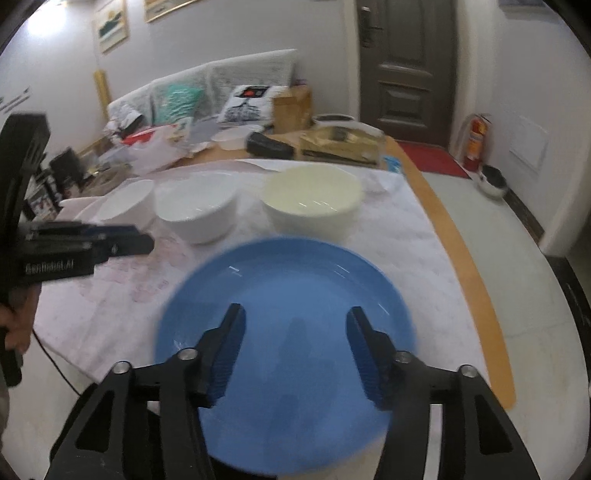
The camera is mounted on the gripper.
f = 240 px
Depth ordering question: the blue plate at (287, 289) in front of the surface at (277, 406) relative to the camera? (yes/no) No
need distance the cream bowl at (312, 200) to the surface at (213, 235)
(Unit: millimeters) Around 137 millimetres
